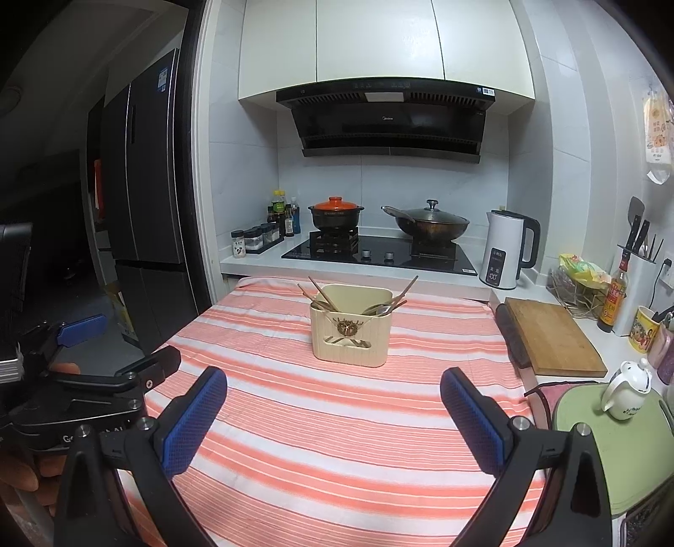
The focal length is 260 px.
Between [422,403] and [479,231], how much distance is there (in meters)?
1.103

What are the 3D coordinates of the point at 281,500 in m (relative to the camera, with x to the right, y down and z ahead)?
(-0.069, 0.284, 0.259)

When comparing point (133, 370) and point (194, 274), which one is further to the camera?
point (194, 274)

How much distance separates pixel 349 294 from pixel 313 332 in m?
0.132

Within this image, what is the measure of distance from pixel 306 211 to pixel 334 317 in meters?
1.071

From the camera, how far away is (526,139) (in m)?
0.725

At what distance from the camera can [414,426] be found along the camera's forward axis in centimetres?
37.2

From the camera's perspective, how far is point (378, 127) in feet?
3.241

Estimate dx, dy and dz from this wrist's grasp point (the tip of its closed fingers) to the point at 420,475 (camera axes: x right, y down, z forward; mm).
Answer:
(126, 230, 159)

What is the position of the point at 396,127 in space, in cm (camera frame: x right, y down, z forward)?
(28.4, -73.3, 96.4)

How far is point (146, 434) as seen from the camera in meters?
0.061

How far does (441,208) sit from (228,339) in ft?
3.777

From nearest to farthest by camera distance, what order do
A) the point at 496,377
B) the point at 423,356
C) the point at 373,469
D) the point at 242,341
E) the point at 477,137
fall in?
1. the point at 373,469
2. the point at 496,377
3. the point at 423,356
4. the point at 242,341
5. the point at 477,137

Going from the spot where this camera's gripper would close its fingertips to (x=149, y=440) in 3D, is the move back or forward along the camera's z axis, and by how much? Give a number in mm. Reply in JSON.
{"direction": "back", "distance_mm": 70}

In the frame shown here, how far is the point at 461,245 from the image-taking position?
116.9cm

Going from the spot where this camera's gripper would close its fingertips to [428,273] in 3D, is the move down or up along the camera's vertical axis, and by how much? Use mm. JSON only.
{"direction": "up", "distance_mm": 96}

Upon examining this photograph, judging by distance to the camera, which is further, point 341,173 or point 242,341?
point 341,173

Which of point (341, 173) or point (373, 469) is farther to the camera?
point (341, 173)

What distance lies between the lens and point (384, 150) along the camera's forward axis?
110.6 cm

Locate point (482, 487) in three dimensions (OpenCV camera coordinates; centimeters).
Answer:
(21.7, 28.3, 24.4)

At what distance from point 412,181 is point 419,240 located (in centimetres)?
41.8

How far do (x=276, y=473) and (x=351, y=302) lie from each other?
405 mm

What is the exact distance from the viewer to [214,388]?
0.339ft

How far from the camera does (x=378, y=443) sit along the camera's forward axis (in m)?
0.350

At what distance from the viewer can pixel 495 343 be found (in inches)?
21.32

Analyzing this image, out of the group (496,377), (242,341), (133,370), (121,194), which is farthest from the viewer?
(121,194)

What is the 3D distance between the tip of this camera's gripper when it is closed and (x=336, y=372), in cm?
40.0
